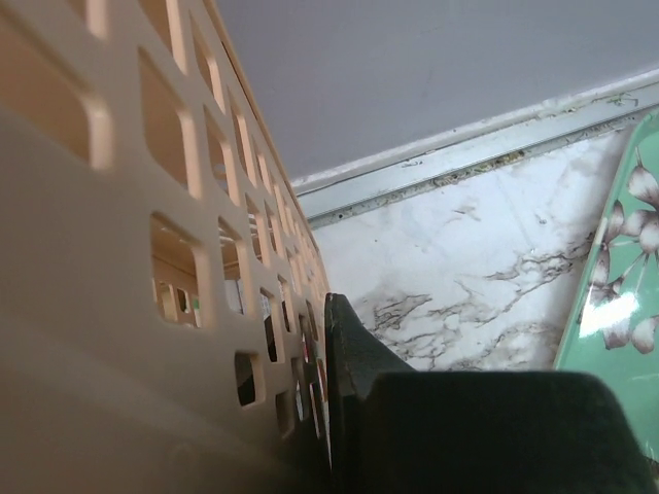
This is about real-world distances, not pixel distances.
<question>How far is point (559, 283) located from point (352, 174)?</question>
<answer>0.160 m</answer>
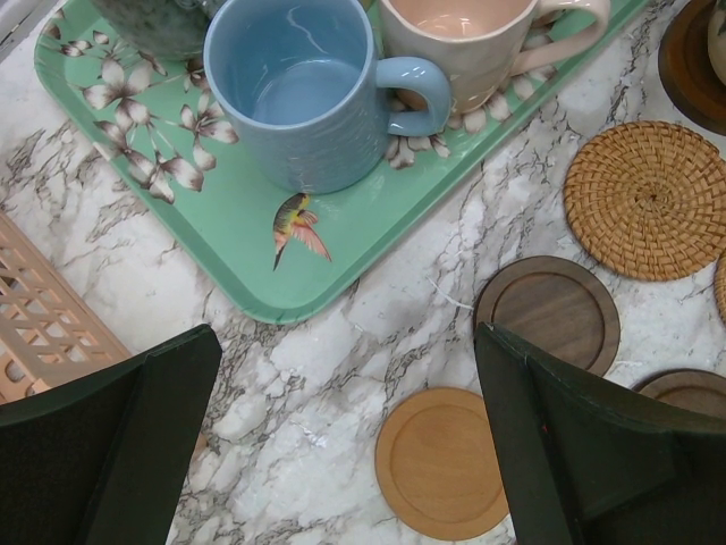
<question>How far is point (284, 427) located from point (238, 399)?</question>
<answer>0.036 m</answer>
